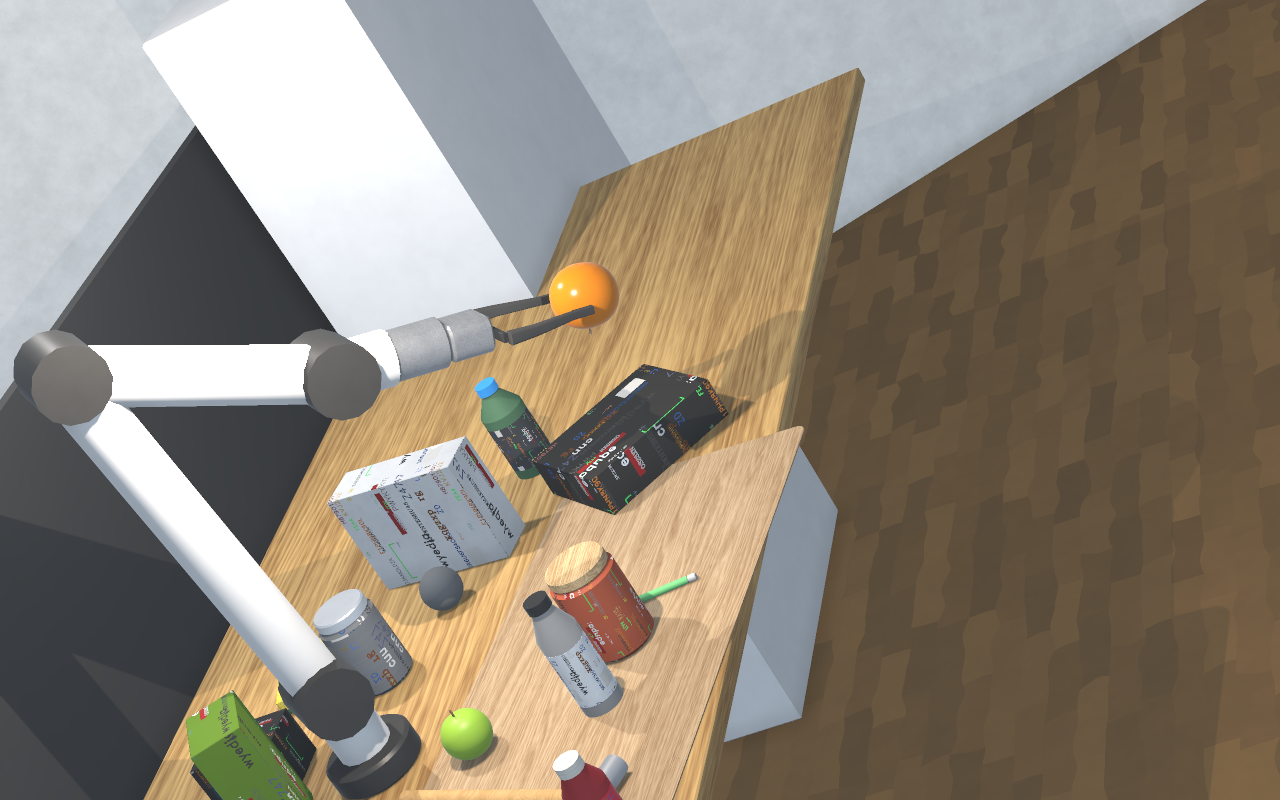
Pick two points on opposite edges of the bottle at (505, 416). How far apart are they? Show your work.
Real span ≈ 12.7 cm
Edge pixels: (482, 381), (533, 458)
Apparent span = √((533 - 482)² + (458 - 381)²) = 92 px
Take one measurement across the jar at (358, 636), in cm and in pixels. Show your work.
Real span ≈ 13.5 cm
Edge pixels: (330, 598), (395, 686)
Apparent span = √((395 - 330)² + (686 - 598)²) = 109 px
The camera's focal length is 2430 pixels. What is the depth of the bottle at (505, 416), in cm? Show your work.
Distance from the camera = focal length × real span / apparent span = 2430 × 12.7 / 92 = 335.4 cm
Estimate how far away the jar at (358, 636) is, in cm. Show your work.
Distance from the camera = focal length × real span / apparent span = 2430 × 13.5 / 109 = 301.0 cm
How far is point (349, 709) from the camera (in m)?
2.800
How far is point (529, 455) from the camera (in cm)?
330.0
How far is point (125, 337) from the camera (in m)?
3.440
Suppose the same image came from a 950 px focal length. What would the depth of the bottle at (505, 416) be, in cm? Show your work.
Distance from the camera = focal length × real span / apparent span = 950 × 12.7 / 92 = 131.1 cm
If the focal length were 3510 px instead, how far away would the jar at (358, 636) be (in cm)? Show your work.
Distance from the camera = focal length × real span / apparent span = 3510 × 13.5 / 109 = 434.7 cm
